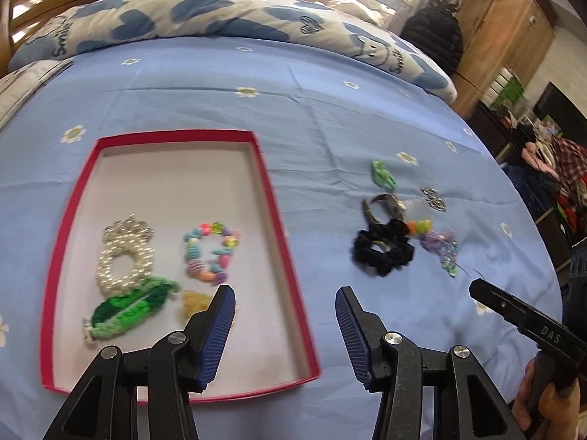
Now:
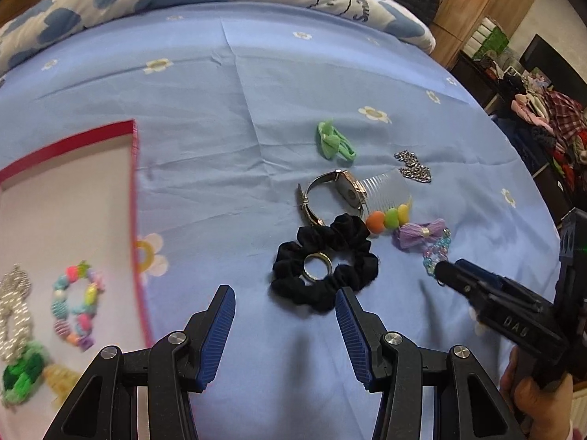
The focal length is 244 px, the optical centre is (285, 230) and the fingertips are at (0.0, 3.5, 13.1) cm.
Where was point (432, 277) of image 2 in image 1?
[445, 270]
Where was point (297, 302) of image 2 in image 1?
[369, 265]
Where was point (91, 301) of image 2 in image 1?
[232, 247]
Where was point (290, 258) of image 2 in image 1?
[366, 238]
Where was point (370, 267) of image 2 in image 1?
[409, 252]
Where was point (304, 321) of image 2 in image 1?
[372, 279]
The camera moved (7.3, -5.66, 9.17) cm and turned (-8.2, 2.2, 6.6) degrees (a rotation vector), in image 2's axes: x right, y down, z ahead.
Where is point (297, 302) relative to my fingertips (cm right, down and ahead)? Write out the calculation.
Match in image 1: (369, 265)
Lens distortion: small
Without the rotation = (369, 265) rotated by (8.2, -2.2, -6.6) degrees = (359, 221)
Disparity in y = 221 - 302 = -81 px
Pixels from centre = 221 - 230 = -9 px
Depth = (focal length * move down - pixels from centre * move ahead) / disparity = (244 * (-5.66) - (-9) * 9.17) / (-81) = (-1381.04 - (-82.53)) / (-81) = -1298.51 / (-81) = 16.0 cm
Right of the camera = (x - centre x) * depth / focal length = (297 - 285) * 16.0 / 244 = 0.8 cm
Down from the camera = (y - centre y) * depth / focal length = (302 - 230) * 16.0 / 244 = 4.7 cm
Offset = (right, down, depth) - fingertips = (0.8, 4.7, 16.0) - (0.0, 3.5, 13.1) = (0.8, 1.2, 2.9) cm
If I closed now, would that point be between the fingertips? no
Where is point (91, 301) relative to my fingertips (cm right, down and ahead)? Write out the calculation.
Match in image 1: (232, 247)
Lens distortion: too large to triangulate
Depth ~ 12.1 cm
Right of the camera ~ -13.1 cm
Down from the camera ~ 4.8 cm
Offset = (right, down, depth) - fingertips = (-13.1, 4.8, 12.1) - (0.0, 3.5, 13.1) = (-13.1, 1.3, -1.0) cm
If I closed now, would that point be between the fingertips? no
